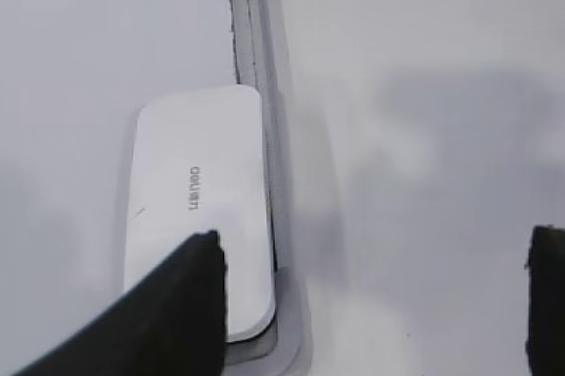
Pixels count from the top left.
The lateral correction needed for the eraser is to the left.
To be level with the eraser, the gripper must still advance 0.166 m.
